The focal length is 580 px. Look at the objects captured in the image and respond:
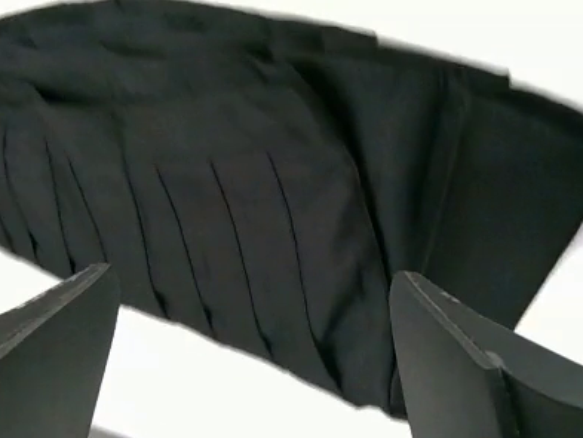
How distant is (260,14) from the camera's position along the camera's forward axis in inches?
9.90

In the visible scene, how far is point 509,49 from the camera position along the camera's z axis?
7.83 inches

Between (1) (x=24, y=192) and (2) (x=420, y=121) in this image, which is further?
(1) (x=24, y=192)

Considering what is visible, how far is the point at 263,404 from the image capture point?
16.27 inches

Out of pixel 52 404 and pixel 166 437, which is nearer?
pixel 52 404

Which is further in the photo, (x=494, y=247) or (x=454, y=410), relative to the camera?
(x=494, y=247)

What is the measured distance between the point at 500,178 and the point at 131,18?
199 mm

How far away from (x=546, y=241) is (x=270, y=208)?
0.434ft

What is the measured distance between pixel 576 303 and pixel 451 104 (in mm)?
93

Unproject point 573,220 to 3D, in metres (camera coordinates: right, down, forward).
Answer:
(0.102, 0.001, 0.211)

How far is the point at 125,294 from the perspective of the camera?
0.42 meters

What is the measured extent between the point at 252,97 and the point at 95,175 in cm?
15.4

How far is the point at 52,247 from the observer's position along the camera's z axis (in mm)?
447

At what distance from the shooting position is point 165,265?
0.37 metres

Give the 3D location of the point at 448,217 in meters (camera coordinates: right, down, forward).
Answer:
(0.065, -0.001, 0.240)

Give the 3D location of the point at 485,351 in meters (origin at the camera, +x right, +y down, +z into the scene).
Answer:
(0.031, 0.021, 0.093)

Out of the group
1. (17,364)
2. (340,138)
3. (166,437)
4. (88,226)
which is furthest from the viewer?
(166,437)

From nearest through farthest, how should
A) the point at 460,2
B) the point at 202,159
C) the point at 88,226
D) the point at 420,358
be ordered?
the point at 420,358 < the point at 460,2 < the point at 202,159 < the point at 88,226

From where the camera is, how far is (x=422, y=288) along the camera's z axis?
12.7 centimetres

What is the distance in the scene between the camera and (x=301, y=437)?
404mm

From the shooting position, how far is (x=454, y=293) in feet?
0.84

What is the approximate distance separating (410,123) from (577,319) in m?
0.10
